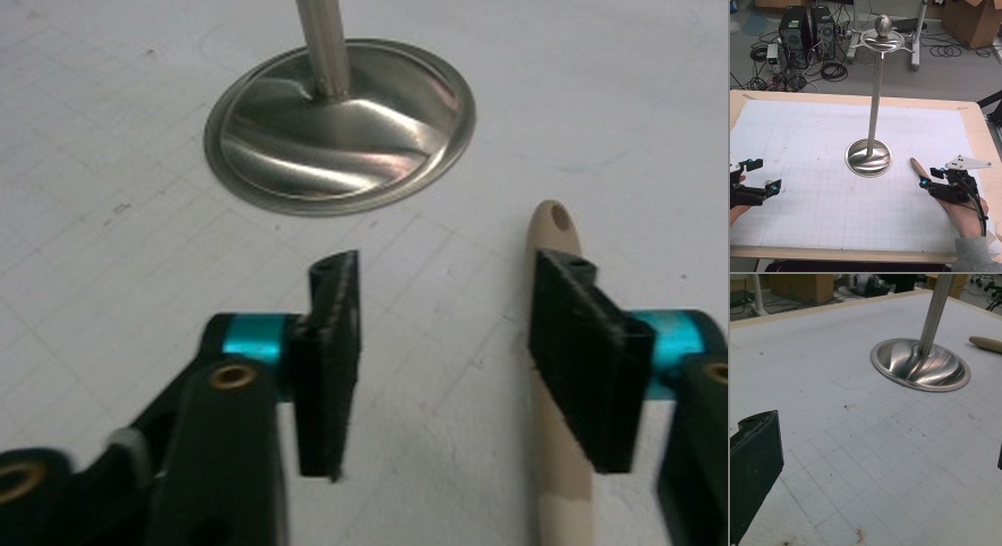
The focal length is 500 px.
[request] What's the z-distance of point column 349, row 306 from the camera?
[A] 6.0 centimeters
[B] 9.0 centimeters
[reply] [B]
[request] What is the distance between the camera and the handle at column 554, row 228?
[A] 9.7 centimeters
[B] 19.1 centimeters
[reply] [B]
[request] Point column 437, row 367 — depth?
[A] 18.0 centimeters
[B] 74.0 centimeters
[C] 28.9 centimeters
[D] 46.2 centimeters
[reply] [A]
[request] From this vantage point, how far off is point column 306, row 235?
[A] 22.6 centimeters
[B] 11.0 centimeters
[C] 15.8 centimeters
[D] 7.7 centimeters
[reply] [A]
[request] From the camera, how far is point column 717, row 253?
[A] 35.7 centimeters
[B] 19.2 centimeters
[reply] [B]
